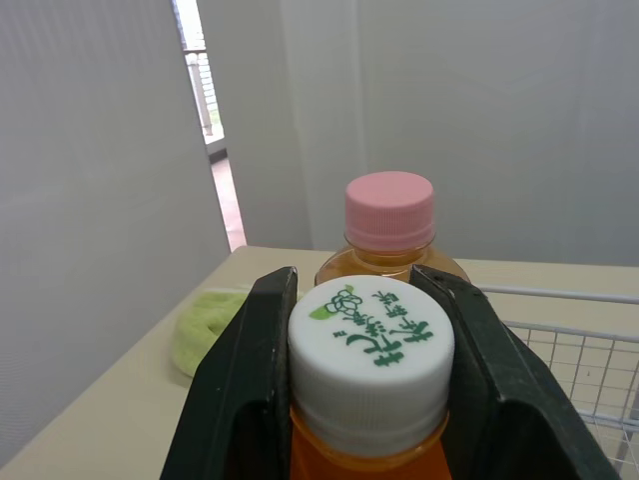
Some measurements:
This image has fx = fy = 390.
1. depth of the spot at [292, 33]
0.748 meters
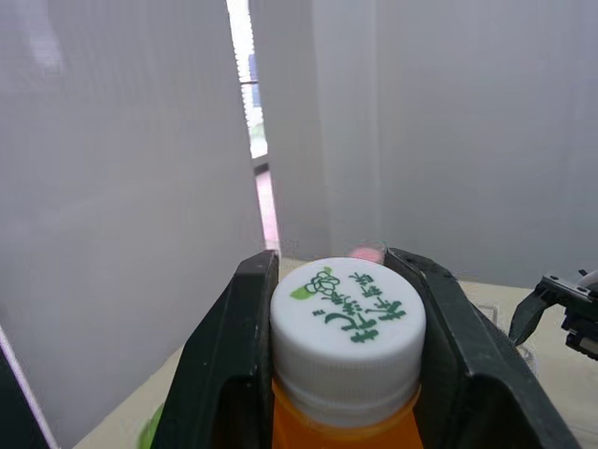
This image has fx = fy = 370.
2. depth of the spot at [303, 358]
0.064 meters
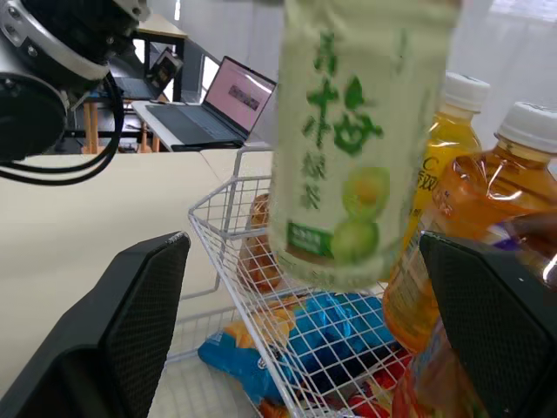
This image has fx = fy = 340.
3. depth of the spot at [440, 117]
0.227 meters
